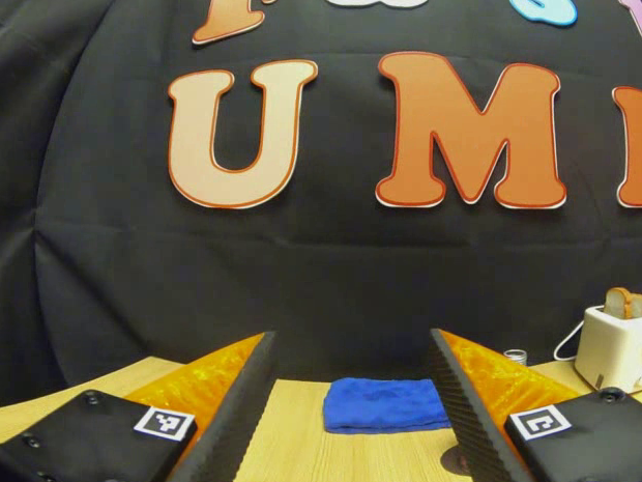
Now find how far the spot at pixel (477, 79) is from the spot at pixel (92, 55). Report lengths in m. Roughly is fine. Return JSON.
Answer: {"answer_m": 0.90}
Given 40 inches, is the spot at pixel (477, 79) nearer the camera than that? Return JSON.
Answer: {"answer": true}
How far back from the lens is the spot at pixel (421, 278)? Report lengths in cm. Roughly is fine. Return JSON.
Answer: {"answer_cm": 53}
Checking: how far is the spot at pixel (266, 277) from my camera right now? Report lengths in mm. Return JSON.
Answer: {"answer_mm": 599}
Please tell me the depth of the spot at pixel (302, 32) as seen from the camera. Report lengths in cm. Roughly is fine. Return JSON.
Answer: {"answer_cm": 53}
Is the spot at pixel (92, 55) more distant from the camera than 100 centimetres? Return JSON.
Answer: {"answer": false}
